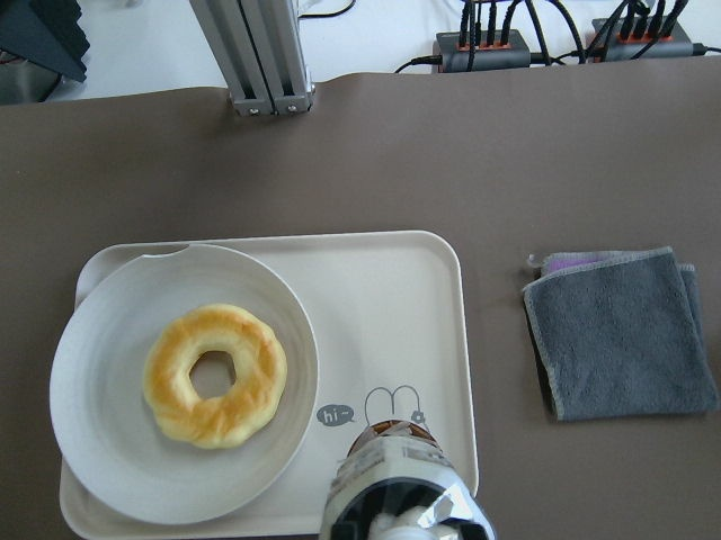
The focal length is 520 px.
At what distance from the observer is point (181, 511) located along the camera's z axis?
0.368 m

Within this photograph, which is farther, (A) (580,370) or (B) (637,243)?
(B) (637,243)

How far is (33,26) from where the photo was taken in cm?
49.9

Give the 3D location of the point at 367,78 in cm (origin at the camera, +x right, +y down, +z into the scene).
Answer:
(0.5, -17.0, 46.6)

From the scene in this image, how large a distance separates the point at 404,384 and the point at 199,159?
258 millimetres

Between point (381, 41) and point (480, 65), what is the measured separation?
0.120m

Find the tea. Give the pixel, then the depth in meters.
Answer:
(400, 500), 0.176 meters

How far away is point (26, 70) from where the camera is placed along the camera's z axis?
0.590 meters

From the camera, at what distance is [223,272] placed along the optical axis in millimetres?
412

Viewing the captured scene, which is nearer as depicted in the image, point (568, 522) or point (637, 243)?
point (568, 522)

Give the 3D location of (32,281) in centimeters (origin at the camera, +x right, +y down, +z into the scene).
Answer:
(-27.2, 1.1, 42.9)

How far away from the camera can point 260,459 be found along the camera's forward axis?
38.5 cm

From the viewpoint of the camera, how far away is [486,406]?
39.9 centimetres

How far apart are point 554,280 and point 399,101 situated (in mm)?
203

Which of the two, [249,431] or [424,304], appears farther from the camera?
[424,304]

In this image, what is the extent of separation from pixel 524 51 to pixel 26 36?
19.70 inches

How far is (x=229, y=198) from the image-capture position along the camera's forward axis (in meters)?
0.442

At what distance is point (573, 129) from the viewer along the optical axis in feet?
1.483
